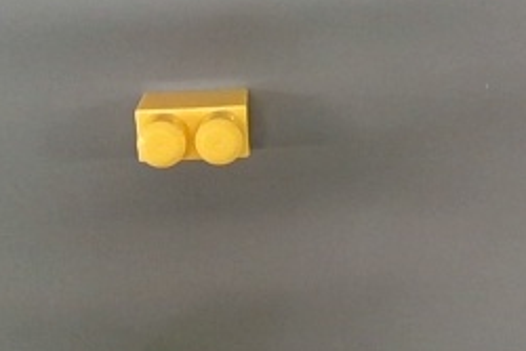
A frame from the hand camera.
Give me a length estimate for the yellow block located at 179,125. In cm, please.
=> 6 cm.
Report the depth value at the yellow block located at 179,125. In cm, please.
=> 45 cm.
